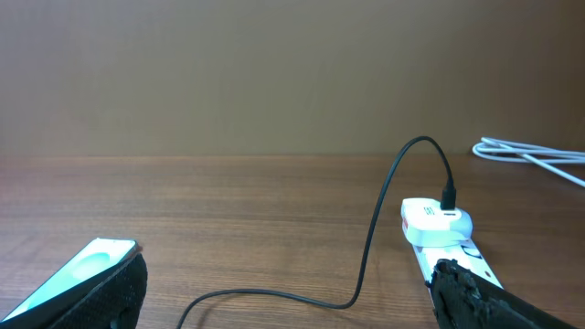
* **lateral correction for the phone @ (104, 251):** Left.
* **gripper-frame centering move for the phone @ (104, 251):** Left 23.7 centimetres, then down 18.6 centimetres.
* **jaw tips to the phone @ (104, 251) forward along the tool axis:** 22.1 centimetres.
